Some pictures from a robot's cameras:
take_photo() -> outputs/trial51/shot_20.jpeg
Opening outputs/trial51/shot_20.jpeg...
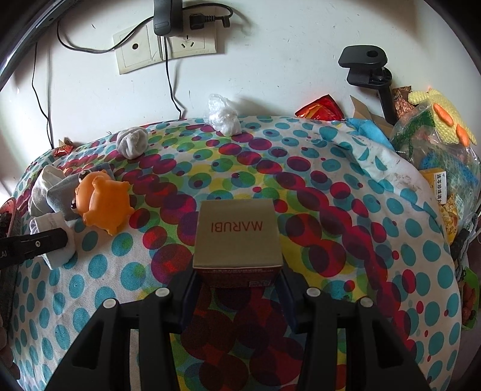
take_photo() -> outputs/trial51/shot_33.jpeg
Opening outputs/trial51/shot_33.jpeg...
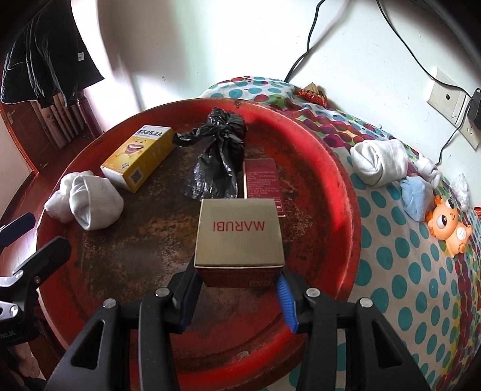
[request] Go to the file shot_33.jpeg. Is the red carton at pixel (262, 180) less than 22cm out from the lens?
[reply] yes
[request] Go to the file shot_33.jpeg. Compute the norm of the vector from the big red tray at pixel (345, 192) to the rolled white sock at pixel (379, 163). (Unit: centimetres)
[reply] 8.2cm
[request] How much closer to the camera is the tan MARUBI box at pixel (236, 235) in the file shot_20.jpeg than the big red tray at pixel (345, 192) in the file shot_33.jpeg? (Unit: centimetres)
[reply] 3.3cm
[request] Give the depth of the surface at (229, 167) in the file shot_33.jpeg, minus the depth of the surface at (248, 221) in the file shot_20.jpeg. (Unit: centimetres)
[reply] 5.9cm
